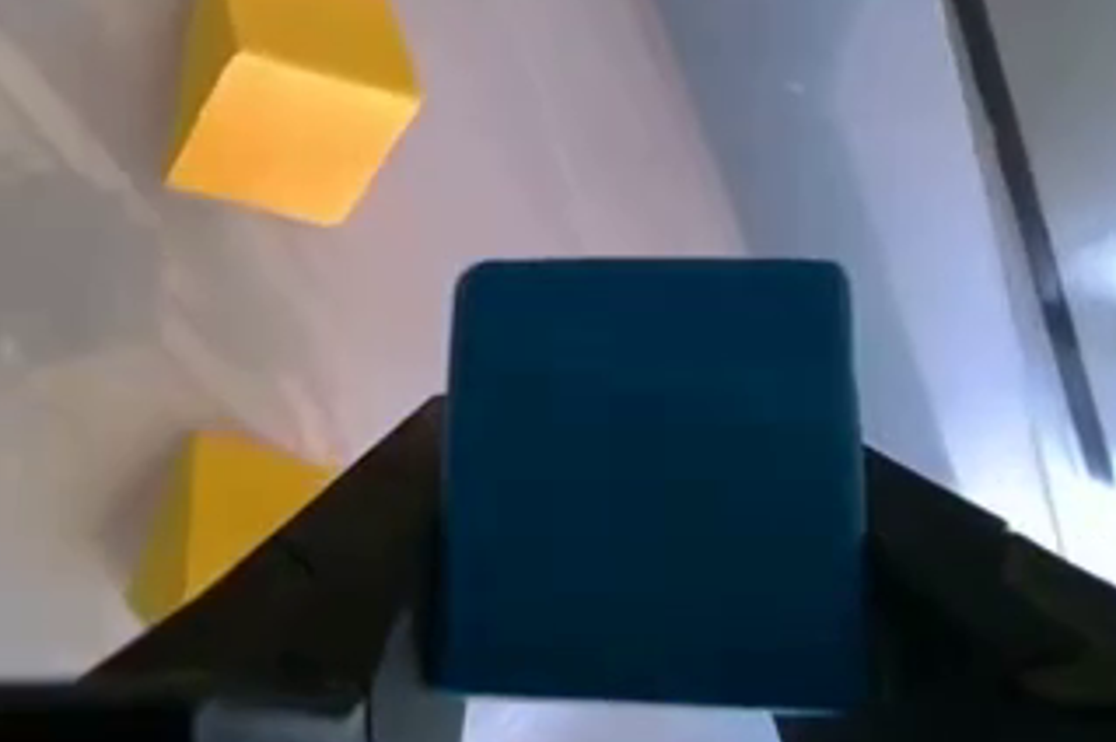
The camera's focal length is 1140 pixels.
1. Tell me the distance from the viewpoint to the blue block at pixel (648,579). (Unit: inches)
approx. 3.0 in
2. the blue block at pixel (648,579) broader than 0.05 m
nope
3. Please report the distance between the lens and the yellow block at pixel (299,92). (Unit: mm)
approx. 167 mm
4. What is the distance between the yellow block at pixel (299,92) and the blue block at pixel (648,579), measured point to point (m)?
approx. 0.109 m
